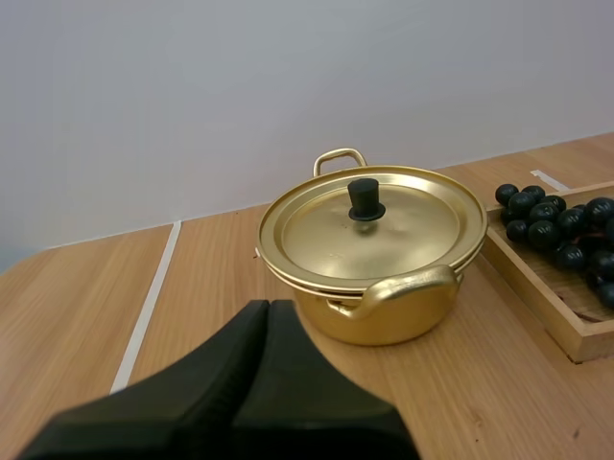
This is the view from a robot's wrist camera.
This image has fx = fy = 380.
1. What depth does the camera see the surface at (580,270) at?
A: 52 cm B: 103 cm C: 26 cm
C: 26 cm
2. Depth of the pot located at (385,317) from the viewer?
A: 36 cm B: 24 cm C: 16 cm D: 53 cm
B: 24 cm
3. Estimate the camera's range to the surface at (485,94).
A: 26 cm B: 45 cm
B: 45 cm
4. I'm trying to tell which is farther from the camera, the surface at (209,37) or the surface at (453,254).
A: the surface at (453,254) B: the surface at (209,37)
B: the surface at (209,37)
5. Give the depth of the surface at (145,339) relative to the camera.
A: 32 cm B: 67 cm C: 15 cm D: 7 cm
A: 32 cm
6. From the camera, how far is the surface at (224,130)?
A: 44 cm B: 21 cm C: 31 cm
A: 44 cm
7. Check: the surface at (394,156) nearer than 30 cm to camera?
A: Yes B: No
B: No
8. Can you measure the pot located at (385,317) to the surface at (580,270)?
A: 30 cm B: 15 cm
B: 15 cm
